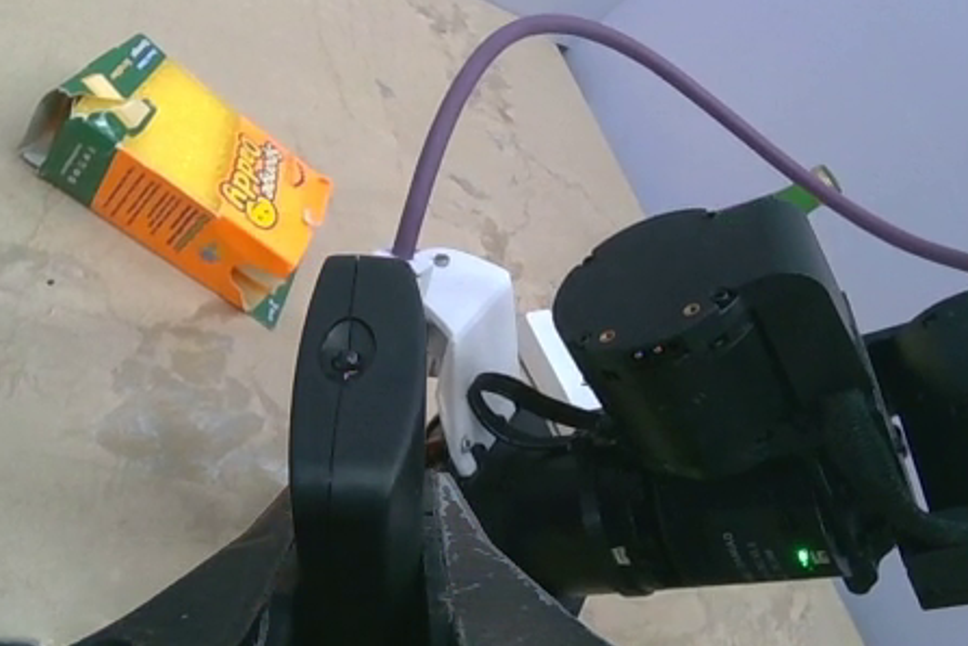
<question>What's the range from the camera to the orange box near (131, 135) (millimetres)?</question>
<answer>359</answer>
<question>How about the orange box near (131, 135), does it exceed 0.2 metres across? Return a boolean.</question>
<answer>False</answer>
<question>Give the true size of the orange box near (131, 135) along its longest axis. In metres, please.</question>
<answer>0.123</answer>
